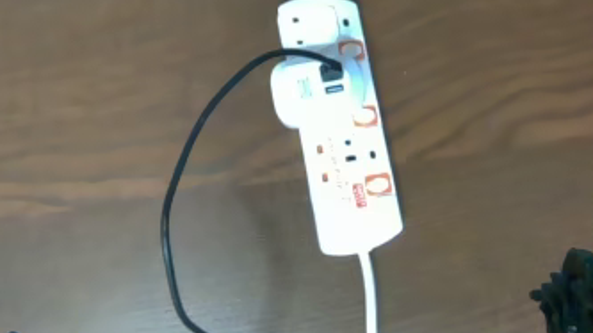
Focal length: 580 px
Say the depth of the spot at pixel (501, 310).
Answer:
479 mm
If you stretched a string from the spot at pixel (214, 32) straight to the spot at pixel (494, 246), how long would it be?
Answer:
289 mm
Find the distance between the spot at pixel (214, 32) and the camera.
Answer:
494 mm
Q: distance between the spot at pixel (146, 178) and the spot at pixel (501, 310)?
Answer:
302 mm
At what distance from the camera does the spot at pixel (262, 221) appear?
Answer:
483 mm
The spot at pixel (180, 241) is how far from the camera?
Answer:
483 mm
